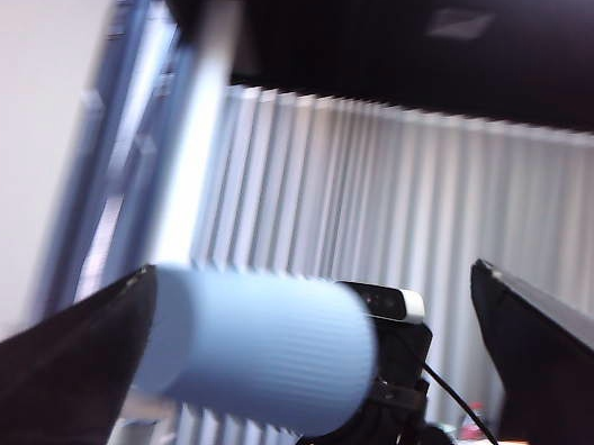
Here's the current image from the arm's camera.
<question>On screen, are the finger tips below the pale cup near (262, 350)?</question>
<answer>no</answer>
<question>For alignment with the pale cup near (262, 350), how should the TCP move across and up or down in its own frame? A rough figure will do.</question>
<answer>left 2 cm; down 6 cm</answer>
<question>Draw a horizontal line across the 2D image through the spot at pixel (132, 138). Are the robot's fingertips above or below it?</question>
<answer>below</answer>
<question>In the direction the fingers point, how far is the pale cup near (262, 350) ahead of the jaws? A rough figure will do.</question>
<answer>5 cm</answer>
